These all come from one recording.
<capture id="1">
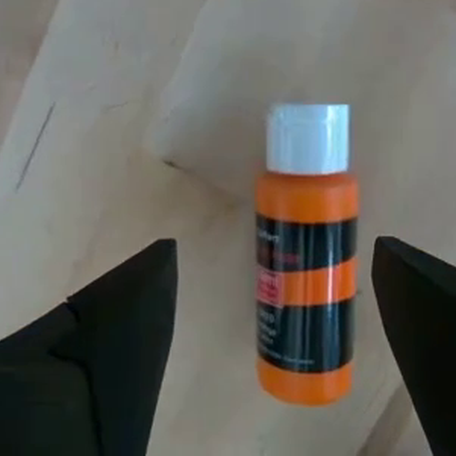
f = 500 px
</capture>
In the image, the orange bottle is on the right.
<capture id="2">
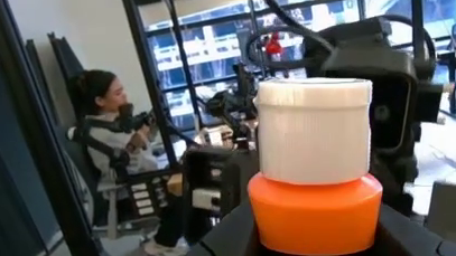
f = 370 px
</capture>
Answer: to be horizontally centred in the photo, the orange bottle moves left.
